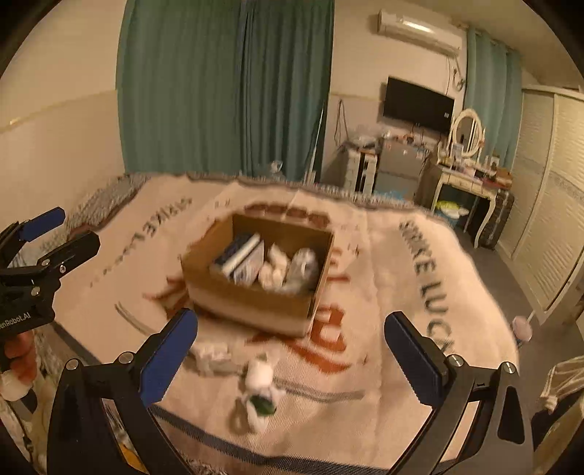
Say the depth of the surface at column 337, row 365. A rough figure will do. 31 centimeters
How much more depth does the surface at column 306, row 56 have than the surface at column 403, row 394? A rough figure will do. 147 centimeters
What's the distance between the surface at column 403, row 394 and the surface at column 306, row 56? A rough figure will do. 257 centimeters
